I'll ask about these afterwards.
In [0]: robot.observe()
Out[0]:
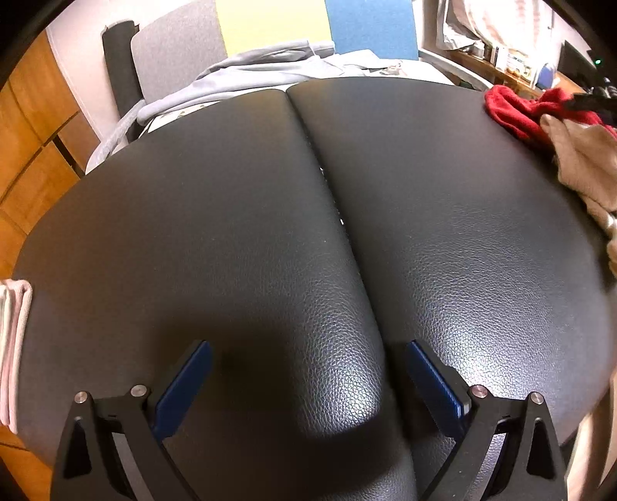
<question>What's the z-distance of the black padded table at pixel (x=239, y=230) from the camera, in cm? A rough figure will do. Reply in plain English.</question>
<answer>It's 17 cm away.</answer>
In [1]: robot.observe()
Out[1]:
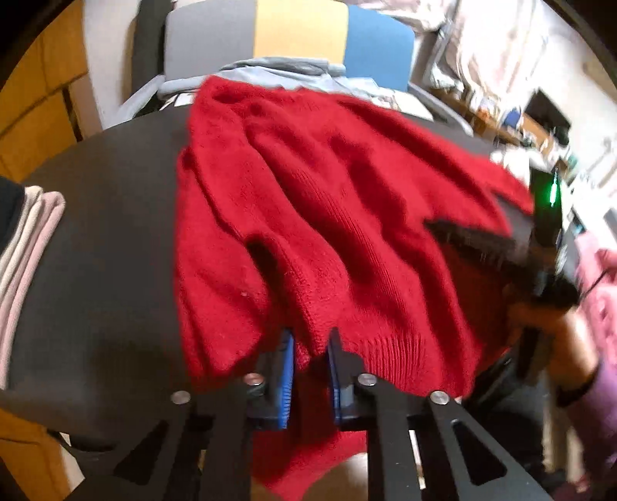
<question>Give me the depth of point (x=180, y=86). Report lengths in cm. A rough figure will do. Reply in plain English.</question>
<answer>Around 53 cm.</answer>
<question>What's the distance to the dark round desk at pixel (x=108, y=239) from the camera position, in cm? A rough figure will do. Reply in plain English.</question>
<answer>Approximately 17 cm.</answer>
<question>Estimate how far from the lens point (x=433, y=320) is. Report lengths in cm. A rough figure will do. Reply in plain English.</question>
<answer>It's roughly 14 cm from the lens.</answer>
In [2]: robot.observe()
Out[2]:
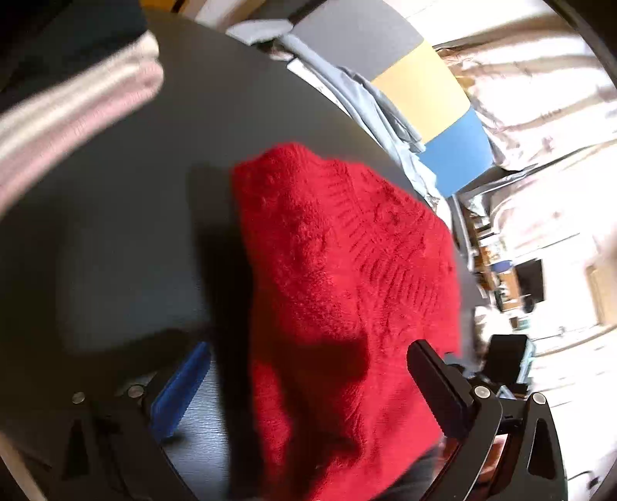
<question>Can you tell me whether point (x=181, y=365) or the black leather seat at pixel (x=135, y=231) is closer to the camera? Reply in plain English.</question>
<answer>I'd say point (x=181, y=365).</answer>
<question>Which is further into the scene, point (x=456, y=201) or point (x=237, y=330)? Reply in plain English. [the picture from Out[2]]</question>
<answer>Probably point (x=456, y=201).</answer>
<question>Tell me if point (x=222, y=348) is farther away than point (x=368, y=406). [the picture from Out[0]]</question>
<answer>Yes.</answer>
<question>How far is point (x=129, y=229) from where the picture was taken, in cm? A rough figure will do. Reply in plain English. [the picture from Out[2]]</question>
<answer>The depth is 10 cm.</answer>
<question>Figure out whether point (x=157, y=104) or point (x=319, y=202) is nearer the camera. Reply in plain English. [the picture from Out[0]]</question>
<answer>Point (x=319, y=202) is closer.</answer>
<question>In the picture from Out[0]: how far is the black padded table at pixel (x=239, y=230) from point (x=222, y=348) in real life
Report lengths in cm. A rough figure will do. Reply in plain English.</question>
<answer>Around 8 cm, point to point.</answer>
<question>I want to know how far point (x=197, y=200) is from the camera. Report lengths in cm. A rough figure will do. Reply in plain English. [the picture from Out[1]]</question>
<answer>Close to 17 cm.</answer>
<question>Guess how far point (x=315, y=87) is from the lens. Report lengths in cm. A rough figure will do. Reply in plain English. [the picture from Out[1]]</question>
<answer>Roughly 62 cm.</answer>
